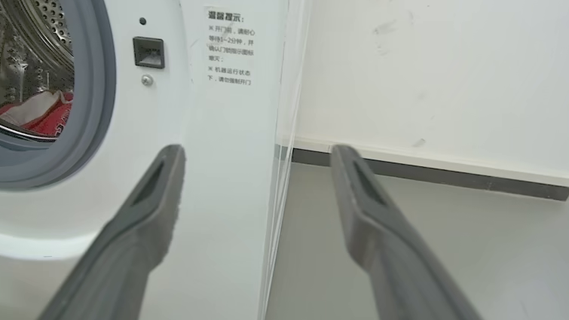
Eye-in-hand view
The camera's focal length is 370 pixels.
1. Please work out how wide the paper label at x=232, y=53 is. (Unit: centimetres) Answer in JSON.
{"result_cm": 3.2}
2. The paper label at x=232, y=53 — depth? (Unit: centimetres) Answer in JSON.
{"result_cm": 24.1}
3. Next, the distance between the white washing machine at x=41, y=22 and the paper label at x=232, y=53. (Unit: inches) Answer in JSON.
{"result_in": 22.6}
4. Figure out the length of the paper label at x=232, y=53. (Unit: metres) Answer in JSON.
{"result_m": 0.050}
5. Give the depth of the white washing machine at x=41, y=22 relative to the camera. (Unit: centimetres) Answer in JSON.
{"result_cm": 65.9}
